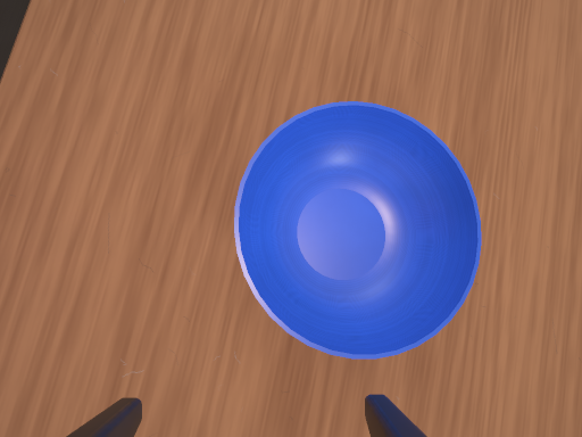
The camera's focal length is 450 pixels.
Question: Compute the depth of point x=196, y=167 in camera coordinates. Roughly is fine. Use a full sentence.
Answer: From the lens, point x=196, y=167 is about 14 in away.

Question: Compute the depth of point x=216, y=306 in camera coordinates. Roughly is fine. Use a full sentence.
Answer: From the lens, point x=216, y=306 is about 13 in away.

Question: Compute the depth of the bowl located at x=357, y=230 in camera coordinates. Roughly is fine. Use a full sentence.
Answer: From the lens, the bowl located at x=357, y=230 is about 15 in away.

Question: Compute the depth of point x=177, y=135 in camera coordinates. Roughly is fine. Use a full sentence.
Answer: From the lens, point x=177, y=135 is about 14 in away.

Question: Compute the depth of point x=532, y=201 in camera coordinates. Roughly is fine. Use a full sentence.
Answer: From the lens, point x=532, y=201 is about 16 in away.

Question: Compute the depth of point x=579, y=308 in camera coordinates. Roughly is fine. Use a full sentence.
Answer: From the lens, point x=579, y=308 is about 16 in away.

